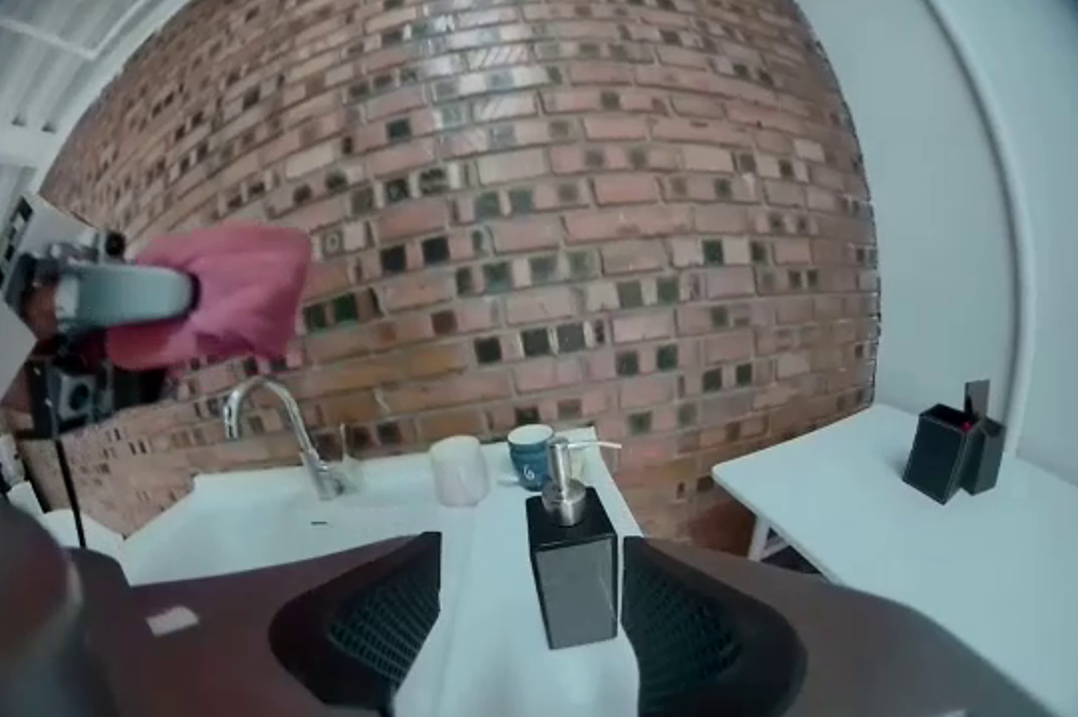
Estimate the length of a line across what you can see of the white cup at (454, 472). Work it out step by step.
Actual span ≈ 8.4 cm
Opposite edges: (434, 476), (487, 467)
Span in the image = √((487 − 434)² + (476 − 467)²) = 54 px
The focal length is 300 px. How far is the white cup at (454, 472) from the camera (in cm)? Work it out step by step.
Depth = focal length × actual span ÷ span in the image = 300 × 8.4 ÷ 54 = 46.7 cm
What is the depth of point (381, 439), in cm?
53.9
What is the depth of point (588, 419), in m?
0.55
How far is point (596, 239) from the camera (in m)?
0.47
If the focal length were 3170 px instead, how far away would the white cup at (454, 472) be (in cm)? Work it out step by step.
Depth = focal length × actual span ÷ span in the image = 3170 × 8.4 ÷ 54 = 493.1 cm
